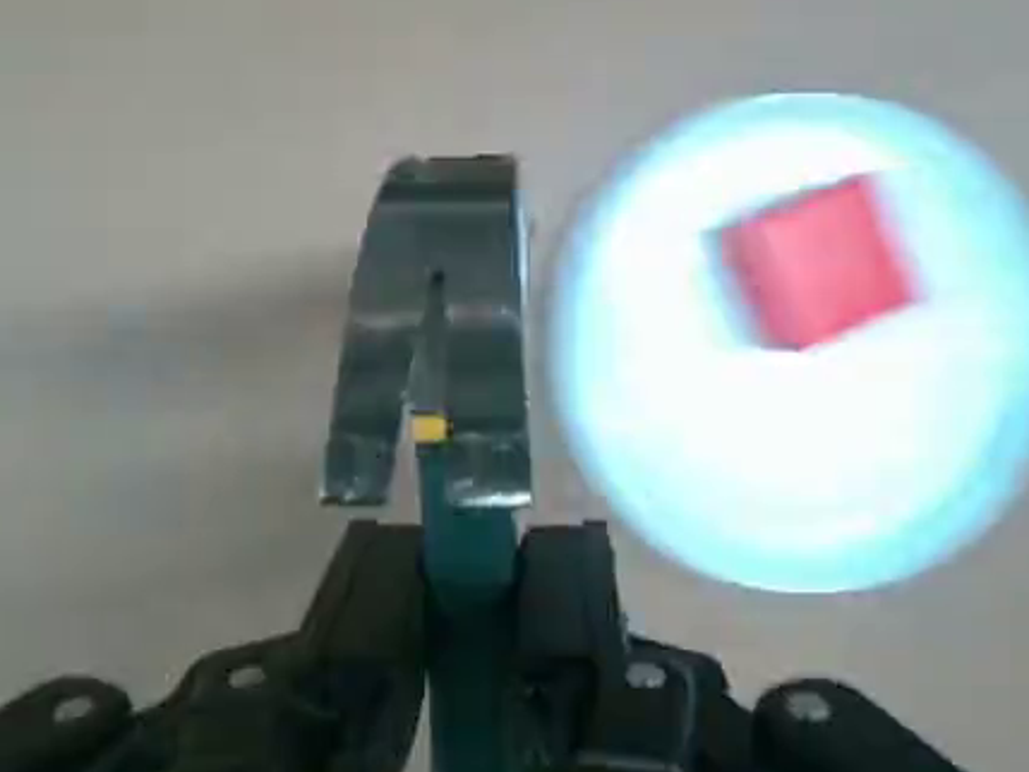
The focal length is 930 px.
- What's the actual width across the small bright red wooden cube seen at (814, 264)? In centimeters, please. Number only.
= 6.0
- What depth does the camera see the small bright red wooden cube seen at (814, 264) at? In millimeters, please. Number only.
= 314
